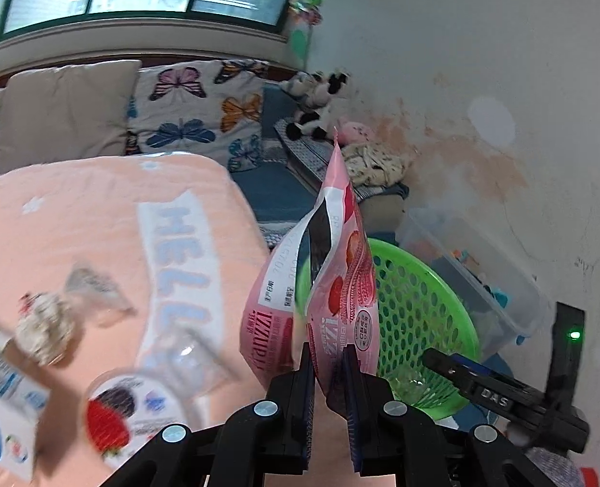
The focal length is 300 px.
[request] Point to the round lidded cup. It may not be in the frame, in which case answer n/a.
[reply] 124,413
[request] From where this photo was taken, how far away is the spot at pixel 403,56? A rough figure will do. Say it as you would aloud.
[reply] Thirty-nine inches
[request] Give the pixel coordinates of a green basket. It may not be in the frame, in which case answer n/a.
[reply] 427,307
